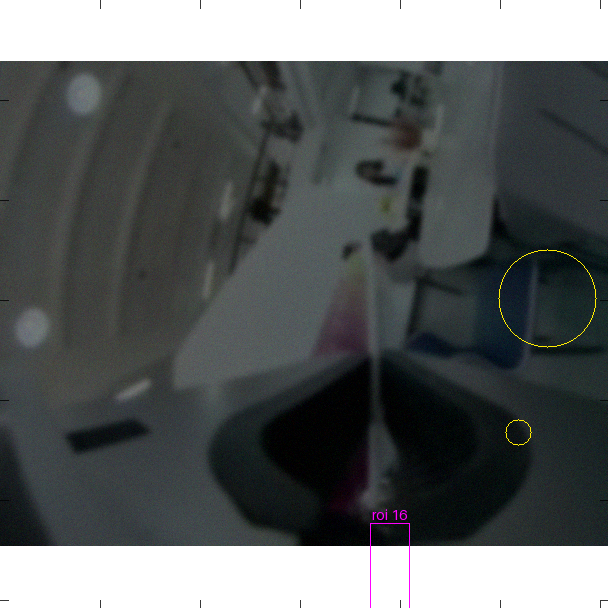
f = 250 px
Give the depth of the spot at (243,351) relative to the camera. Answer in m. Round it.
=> 4.4
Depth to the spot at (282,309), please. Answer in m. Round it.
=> 4.1
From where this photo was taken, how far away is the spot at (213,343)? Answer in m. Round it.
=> 4.5
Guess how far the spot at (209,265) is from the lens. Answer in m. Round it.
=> 9.0
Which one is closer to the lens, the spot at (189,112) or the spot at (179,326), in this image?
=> spot at (189,112)
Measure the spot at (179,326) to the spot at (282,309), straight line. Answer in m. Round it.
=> 5.9
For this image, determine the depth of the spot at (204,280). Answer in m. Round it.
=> 9.1
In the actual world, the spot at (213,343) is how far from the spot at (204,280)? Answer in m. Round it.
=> 5.2
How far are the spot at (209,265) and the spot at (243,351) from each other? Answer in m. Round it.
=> 5.6
